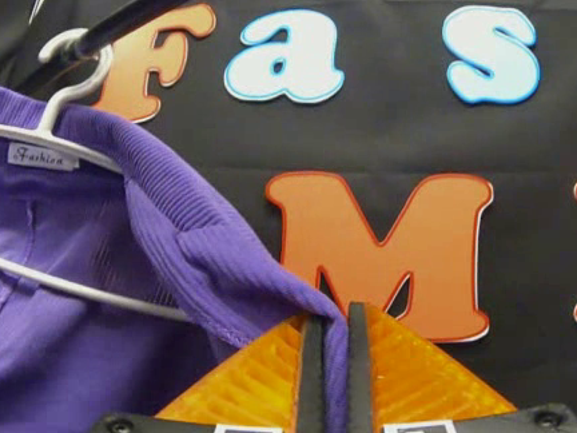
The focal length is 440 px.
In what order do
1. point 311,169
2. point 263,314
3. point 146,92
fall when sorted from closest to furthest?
1. point 263,314
2. point 311,169
3. point 146,92

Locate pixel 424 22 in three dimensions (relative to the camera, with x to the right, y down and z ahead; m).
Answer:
(0.277, -0.442, 0.759)

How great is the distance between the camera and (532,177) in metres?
0.658

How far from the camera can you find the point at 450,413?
8.2 cm

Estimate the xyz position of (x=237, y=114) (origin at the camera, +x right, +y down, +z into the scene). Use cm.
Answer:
(-10.0, -21.7, 79.1)

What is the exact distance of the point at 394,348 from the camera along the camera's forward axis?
0.114 metres

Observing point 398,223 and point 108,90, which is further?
point 108,90

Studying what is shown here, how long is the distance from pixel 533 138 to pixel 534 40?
25.5cm

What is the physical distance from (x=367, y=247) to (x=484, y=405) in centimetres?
62.4

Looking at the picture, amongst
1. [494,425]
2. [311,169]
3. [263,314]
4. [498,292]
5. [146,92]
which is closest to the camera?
[494,425]

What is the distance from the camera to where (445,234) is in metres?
0.676

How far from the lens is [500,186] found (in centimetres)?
66.8

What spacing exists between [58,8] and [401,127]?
3.413ft

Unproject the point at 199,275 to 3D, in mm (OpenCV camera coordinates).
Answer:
(-32, 25, 154)

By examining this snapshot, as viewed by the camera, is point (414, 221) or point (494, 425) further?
point (414, 221)

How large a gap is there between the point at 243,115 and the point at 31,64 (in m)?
0.680

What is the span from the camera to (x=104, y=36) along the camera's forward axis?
23.0 centimetres

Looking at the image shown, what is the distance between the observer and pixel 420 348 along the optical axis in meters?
0.112

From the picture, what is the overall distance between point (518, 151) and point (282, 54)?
50.7 centimetres

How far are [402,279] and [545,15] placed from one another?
698mm

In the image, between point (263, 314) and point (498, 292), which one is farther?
point (498, 292)

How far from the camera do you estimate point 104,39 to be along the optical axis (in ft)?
0.762

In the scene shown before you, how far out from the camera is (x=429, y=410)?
8.4 centimetres
